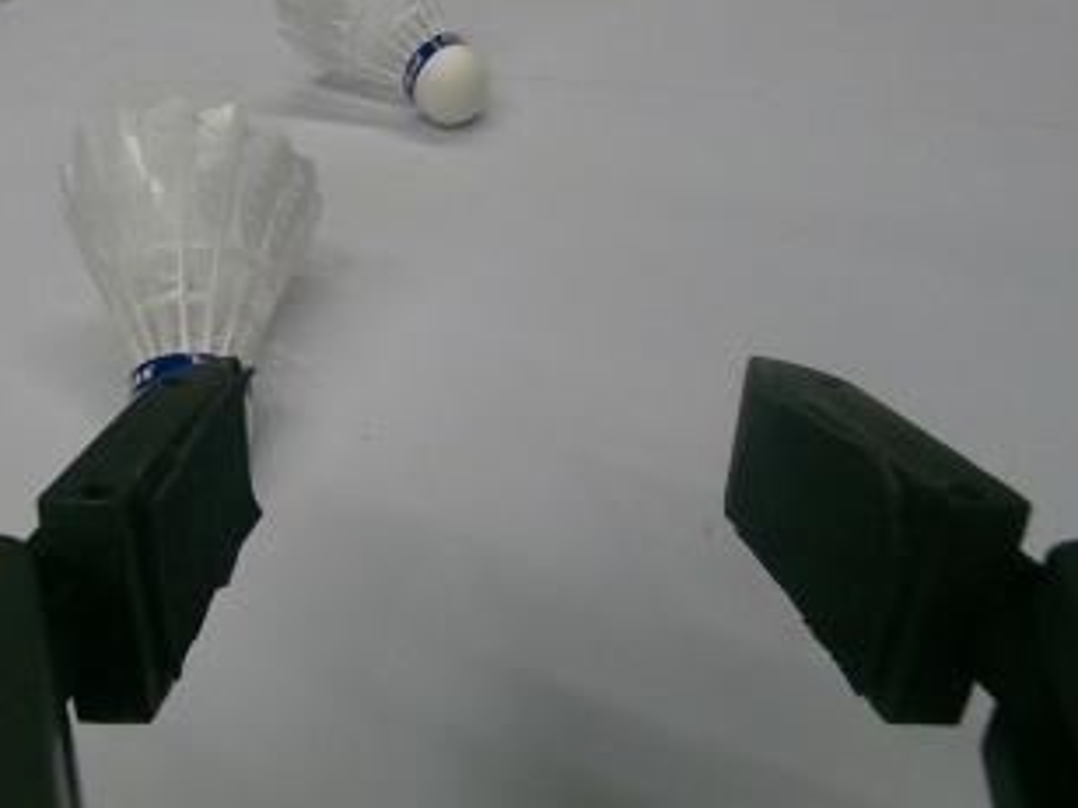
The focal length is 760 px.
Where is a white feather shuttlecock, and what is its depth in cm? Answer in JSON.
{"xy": [190, 187], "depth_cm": 16.7}
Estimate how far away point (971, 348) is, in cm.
17.2
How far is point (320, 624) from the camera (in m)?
0.142
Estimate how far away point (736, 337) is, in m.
0.181
